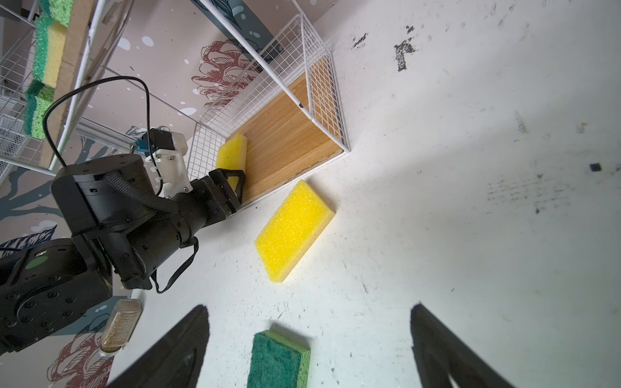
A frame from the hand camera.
> Would a student be correct in claiming the camera is closer to the skewed green sponge seen at <61, 15> than to the yellow foam sponge seen at <302, 216>?
yes
> After rotating the image 180 degrees, does the skewed green sponge seen at <61, 15> appear to the left of the yellow foam sponge seen at <302, 216>?
no
> If the yellow foam sponge seen at <302, 216> and the skewed green sponge seen at <61, 15> got mixed up and traded places, where would the yellow foam sponge seen at <302, 216> sit relative to the skewed green sponge seen at <61, 15> afterward, right or left?
left
